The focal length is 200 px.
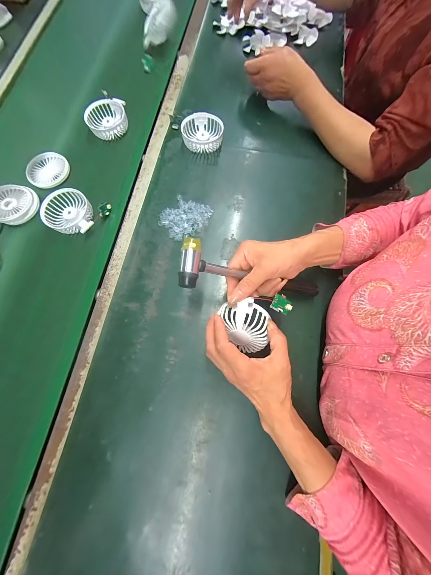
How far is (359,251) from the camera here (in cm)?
30.6

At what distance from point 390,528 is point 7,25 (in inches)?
52.61

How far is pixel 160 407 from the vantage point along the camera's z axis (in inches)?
12.90

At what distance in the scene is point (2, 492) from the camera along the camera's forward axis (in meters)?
0.357

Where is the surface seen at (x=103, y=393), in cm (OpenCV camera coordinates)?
(-18.0, 17.0, 33.3)

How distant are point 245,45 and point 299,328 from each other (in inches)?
29.21

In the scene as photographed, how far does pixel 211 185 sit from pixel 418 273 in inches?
14.84

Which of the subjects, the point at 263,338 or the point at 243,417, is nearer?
the point at 263,338

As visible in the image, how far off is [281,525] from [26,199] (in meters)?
0.723

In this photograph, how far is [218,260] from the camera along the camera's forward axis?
0.390 m

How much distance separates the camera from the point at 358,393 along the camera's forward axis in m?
0.236

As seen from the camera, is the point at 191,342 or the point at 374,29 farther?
the point at 374,29

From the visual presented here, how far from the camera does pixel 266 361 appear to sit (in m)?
0.263

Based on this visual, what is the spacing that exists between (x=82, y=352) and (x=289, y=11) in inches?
38.72

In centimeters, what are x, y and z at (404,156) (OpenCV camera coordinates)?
(34.7, -24.1, 36.4)

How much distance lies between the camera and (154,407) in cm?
32.8

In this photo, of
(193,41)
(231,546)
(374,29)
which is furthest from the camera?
(193,41)

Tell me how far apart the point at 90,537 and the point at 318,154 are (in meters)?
0.769

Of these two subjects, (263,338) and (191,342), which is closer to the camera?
(263,338)

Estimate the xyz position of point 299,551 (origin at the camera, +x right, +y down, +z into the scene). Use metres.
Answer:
(0.116, 0.360, 0.276)

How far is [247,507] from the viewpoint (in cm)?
29.0

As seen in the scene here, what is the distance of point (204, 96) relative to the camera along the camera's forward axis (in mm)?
503

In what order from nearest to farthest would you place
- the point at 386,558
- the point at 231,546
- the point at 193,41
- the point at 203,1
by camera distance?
1. the point at 386,558
2. the point at 231,546
3. the point at 193,41
4. the point at 203,1
